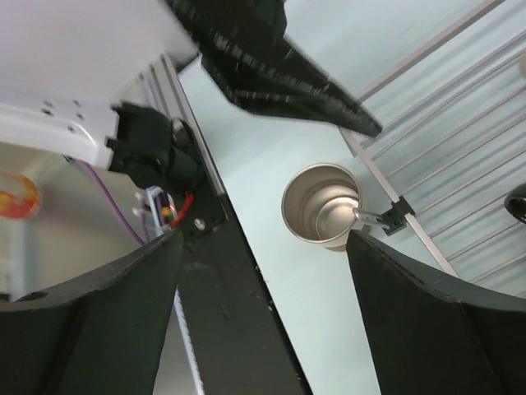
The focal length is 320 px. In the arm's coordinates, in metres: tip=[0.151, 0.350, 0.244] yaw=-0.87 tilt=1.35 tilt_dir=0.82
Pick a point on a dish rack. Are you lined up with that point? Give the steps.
Dish rack: at (448, 152)
Going straight down, the gripper lands at: (366, 296)
Gap right in the image ≈ 0.105 m
Gap up in the image ≈ 0.139 m
Image right, in the arm's axes = (cos(yaw), sin(yaw)) = (cos(-0.87), sin(-0.87)) = (0.645, -0.764)
Image up, in the arm's axes = (-sin(yaw), cos(yaw)) = (0.764, 0.645)
Move = gap right · image right + gap up · image up = 0.105 · (0.645, -0.764) + 0.139 · (0.764, 0.645) = (0.174, 0.009) m
New position = tip + move = (0.151, 0.350) + (0.174, 0.009) = (0.325, 0.359) m
Distance to move = √(0.174² + 0.009²) = 0.174 m
Lined up (within 0.02 m)? 0.174 ≥ 0.02, so no
